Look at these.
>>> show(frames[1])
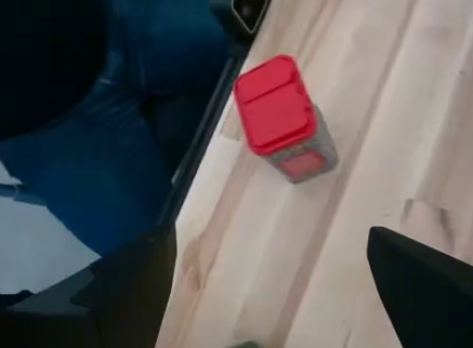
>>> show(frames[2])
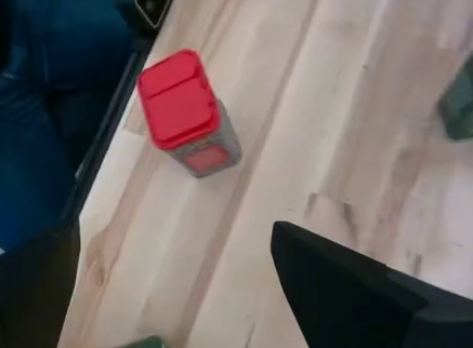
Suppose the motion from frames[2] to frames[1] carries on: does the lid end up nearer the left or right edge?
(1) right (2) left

(1)

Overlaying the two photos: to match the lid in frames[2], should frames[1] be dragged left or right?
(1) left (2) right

(1)

